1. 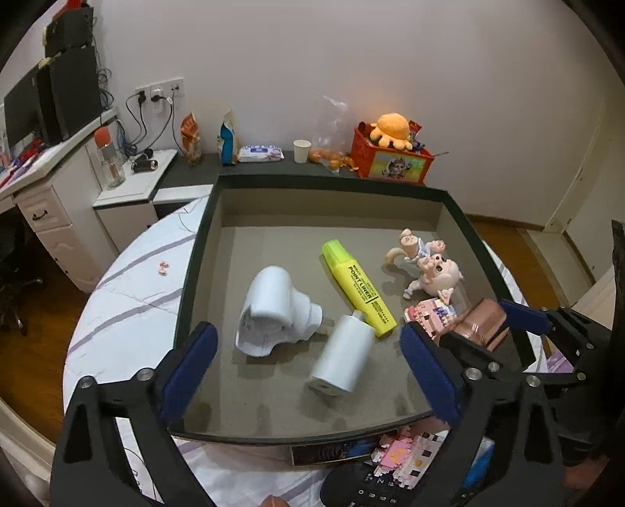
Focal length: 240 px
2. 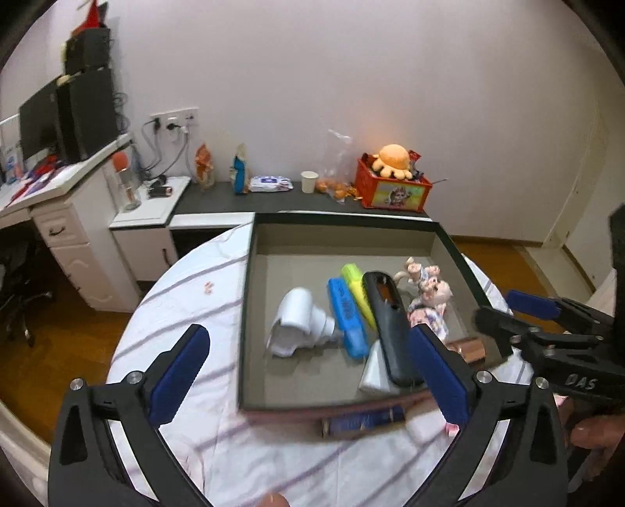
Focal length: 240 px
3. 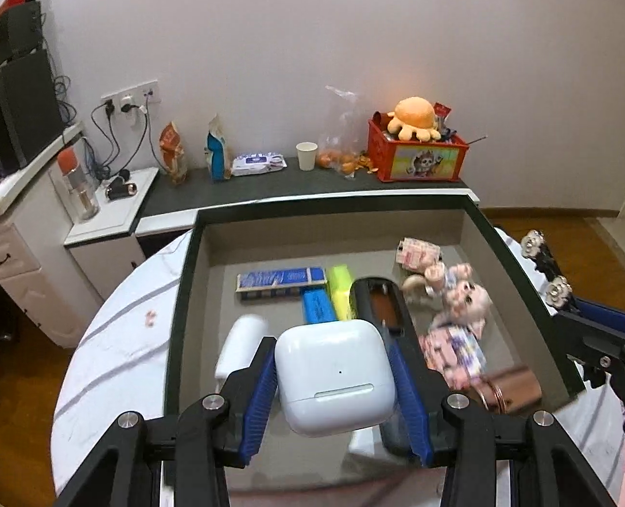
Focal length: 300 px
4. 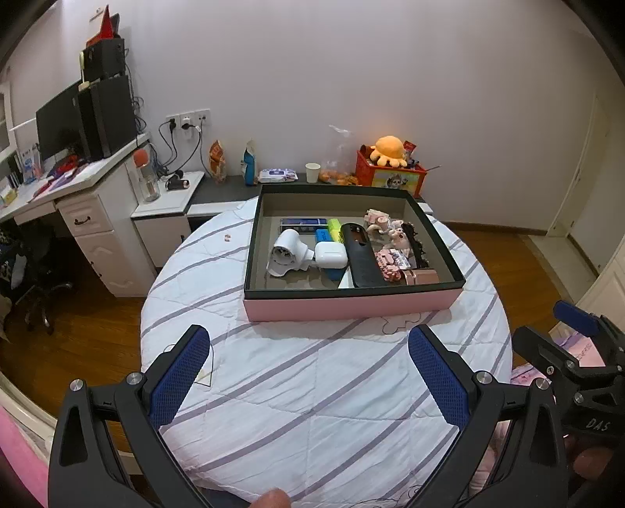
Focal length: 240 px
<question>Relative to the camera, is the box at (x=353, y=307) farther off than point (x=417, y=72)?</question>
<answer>No</answer>
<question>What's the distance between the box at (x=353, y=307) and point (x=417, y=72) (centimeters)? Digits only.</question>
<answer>127.3</answer>
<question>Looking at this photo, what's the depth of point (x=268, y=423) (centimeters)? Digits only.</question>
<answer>19.3</answer>
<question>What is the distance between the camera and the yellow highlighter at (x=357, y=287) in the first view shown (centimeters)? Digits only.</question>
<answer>20.6</answer>
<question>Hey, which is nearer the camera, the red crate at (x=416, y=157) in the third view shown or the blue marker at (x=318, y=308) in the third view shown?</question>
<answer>blue marker</answer>
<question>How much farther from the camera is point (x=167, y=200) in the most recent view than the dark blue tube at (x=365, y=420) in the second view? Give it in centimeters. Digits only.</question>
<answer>78.9</answer>
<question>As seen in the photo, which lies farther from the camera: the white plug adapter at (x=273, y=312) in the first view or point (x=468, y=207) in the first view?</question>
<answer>point (x=468, y=207) in the first view</answer>
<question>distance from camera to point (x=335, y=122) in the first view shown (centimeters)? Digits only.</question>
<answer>85.4</answer>
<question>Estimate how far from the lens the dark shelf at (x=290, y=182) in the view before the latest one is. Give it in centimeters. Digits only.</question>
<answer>97.6</answer>
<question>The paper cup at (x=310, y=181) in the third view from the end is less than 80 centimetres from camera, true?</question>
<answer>No</answer>
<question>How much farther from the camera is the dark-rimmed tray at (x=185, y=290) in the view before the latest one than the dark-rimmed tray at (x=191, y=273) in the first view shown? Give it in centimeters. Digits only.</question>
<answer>5.3</answer>
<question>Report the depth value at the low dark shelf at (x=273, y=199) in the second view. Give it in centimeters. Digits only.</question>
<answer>101.3</answer>
